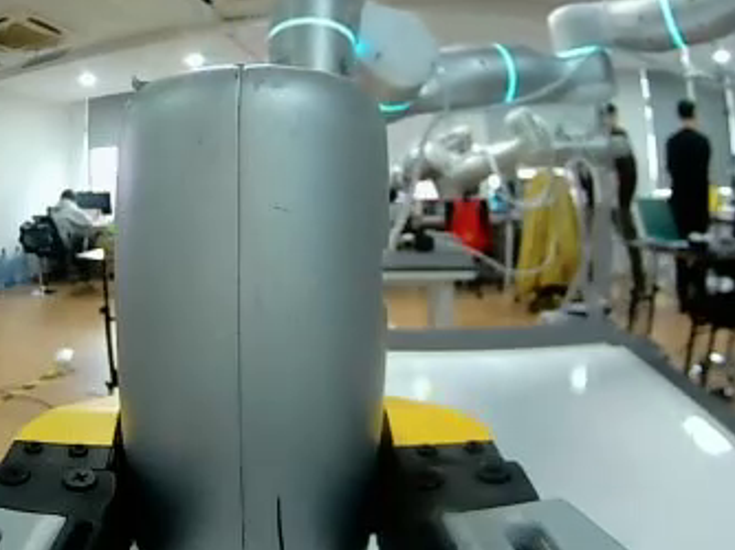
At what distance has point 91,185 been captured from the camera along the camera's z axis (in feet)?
16.610

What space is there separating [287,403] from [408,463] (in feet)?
0.090

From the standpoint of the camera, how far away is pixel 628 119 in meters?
4.804

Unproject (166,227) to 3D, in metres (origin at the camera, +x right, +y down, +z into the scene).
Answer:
(-0.032, -0.007, 0.070)

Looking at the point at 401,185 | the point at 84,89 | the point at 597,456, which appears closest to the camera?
the point at 597,456

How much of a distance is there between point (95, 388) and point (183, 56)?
11.378 ft

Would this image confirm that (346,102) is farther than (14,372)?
No

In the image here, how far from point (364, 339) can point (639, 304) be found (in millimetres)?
2855

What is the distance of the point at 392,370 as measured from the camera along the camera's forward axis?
0.624 m

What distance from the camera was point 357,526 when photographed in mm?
86

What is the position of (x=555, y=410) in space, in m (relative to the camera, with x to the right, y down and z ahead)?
(0.215, 0.154, 0.479)

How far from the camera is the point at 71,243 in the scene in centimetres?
439.1

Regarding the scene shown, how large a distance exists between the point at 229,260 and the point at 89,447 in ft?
0.159

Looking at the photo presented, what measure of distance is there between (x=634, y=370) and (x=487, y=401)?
0.761 feet

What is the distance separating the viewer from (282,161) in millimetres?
72

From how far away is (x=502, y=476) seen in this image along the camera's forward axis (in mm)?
79

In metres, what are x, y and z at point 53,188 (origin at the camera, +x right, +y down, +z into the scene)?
(-3.823, -0.985, 4.720)

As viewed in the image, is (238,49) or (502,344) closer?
(502,344)

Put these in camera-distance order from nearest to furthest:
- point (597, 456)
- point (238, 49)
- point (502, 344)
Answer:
point (597, 456), point (502, 344), point (238, 49)

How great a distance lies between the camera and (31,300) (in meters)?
3.755

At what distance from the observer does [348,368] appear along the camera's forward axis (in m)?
0.081

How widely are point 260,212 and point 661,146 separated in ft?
20.166
